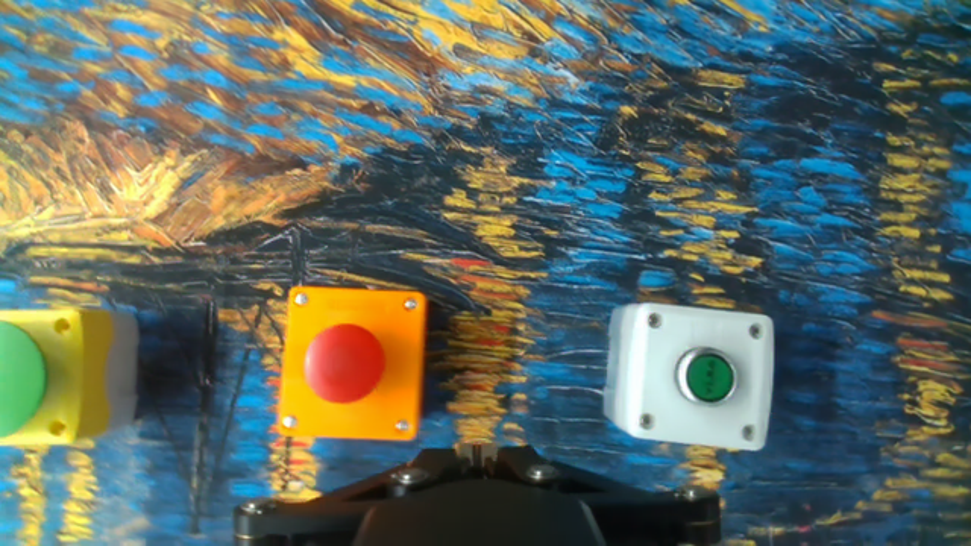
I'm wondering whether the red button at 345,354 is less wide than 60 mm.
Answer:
yes
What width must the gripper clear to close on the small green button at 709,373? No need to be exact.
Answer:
The small green button at 709,373 is roughly 24 mm across.
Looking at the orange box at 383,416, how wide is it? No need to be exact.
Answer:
Side to side, the width of the orange box at 383,416 is about 73 mm.
